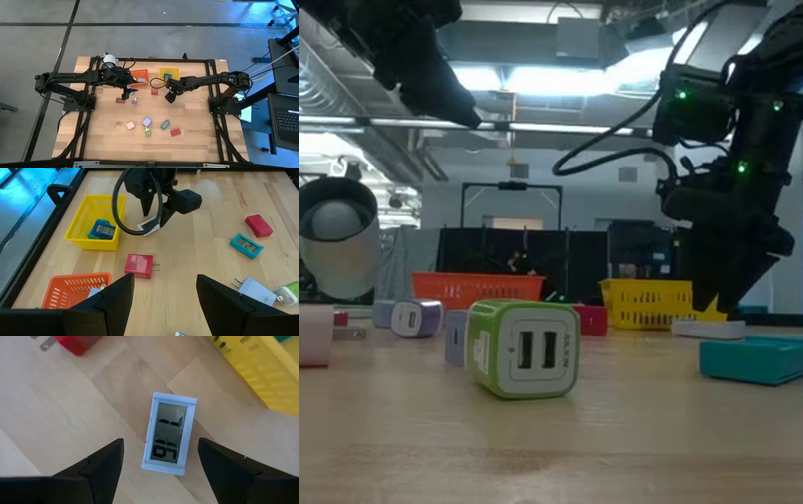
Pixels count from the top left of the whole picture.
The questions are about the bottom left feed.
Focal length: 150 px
Relative to the claw's center line in the wrist camera, how far up or down is the pale blue clock near column 169, row 433 (inches)? Number only. Count down as positive.
=> -0.1
How far must the jaws travel forward to reach the level of the pale blue clock near column 169, row 433 (inches)? Number only.
=> 0.6
